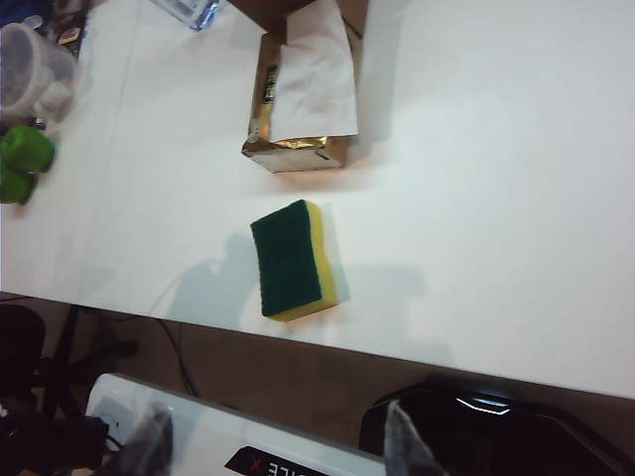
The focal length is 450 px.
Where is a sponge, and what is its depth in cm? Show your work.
Location: (298, 260)
Endpoints: (289, 205), (304, 316)
Size in pixels = √((304 - 289)² + (316 - 205)²) = 112 px
Physical size ≈ 11.0 cm
Distance = focal length × physical size / size in pixels = 450 × 11.0 / 112 = 44.2 cm
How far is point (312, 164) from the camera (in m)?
0.458
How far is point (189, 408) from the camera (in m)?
0.517
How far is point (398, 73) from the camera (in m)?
0.440
